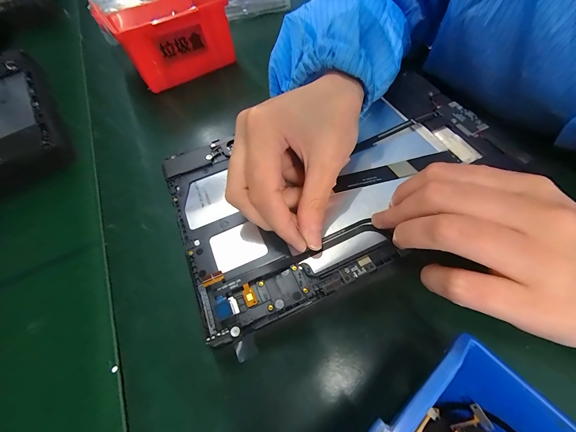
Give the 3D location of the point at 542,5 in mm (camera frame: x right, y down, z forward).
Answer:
(165, -137, 163)

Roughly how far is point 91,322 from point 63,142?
187 mm

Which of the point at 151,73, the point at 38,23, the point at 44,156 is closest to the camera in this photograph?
the point at 44,156

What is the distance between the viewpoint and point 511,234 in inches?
4.12

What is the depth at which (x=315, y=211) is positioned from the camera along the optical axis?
0.153 meters

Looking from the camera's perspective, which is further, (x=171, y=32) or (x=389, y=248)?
(x=171, y=32)

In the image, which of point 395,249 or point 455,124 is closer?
point 395,249

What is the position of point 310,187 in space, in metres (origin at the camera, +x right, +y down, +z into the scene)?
(0.014, -0.017, 0.154)

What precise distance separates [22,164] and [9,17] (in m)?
0.403

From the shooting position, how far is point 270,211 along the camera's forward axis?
0.139m

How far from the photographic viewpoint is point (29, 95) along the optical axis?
284 mm

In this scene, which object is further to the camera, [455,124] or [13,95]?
[13,95]

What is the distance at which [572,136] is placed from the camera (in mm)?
182

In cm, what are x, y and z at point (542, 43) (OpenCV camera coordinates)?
(17.2, -11.7, 17.0)

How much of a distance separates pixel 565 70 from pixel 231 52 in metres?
0.311

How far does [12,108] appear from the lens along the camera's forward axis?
27.8cm

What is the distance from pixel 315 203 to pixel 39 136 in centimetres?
28.3

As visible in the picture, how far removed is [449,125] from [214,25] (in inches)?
10.36

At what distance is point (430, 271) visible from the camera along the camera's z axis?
12.5cm

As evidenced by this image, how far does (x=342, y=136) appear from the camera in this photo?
0.155 meters

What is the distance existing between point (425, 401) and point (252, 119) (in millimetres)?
141

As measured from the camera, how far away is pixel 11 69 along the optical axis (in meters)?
0.319

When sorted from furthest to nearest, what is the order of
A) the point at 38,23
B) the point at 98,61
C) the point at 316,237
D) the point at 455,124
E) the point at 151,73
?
the point at 38,23, the point at 98,61, the point at 151,73, the point at 455,124, the point at 316,237
